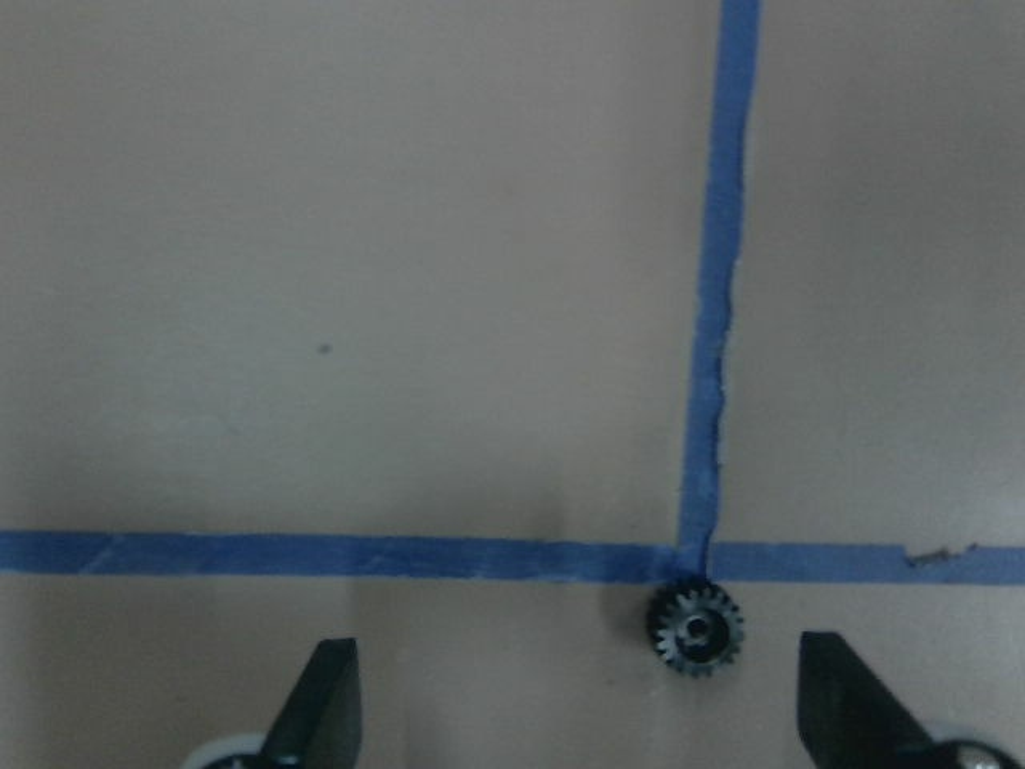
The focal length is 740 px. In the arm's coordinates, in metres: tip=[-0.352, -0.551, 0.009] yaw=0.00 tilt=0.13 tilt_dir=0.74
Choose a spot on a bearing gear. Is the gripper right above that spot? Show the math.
Bearing gear: at (695, 624)
Where the gripper would land: (560, 620)
Gap right in the image ~ 0.032 m
Gap up in the image ~ 0.000 m
Image right, in the arm's axes = (cos(yaw), sin(yaw)) = (cos(0.00), sin(0.00)) = (1.000, 0.000)
Image up, in the arm's axes = (-sin(yaw), cos(yaw)) = (0.000, 1.000)
Move = gap right * image right + gap up * image up = 0.032 * (1.000, 0.000) + 0.000 * (0.000, 1.000) = (0.032, 0.000) m
Target = tip + move = (-0.352, -0.551) + (0.032, 0.000) = (-0.320, -0.551) m
Length of the move = sqrt(0.032**2 + 0.000**2) = 0.032 m
Lined up (within 0.02 m)? 0.032 >= 0.02, so no
